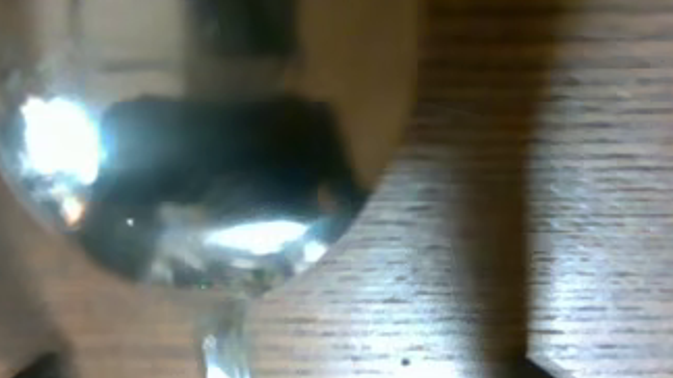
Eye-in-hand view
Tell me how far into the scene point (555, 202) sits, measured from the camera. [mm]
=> Roughly 83 mm from the viewpoint.
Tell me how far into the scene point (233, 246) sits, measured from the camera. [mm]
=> Roughly 64 mm from the viewpoint.
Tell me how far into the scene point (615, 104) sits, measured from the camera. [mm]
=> Roughly 76 mm from the viewpoint.
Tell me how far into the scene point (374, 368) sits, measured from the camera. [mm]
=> Roughly 98 mm from the viewpoint.
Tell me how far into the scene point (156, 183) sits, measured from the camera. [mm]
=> Roughly 61 mm from the viewpoint.
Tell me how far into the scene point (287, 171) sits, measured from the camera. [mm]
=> Roughly 62 mm from the viewpoint.
